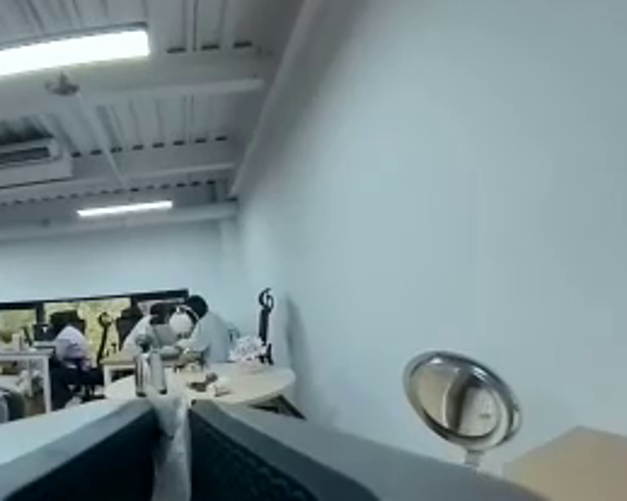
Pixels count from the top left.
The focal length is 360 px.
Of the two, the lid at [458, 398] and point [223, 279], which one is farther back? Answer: point [223, 279]
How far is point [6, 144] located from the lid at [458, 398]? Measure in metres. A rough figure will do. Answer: 3.9
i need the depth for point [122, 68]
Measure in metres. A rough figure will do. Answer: 2.1
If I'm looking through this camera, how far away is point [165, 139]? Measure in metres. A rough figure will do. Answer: 3.5
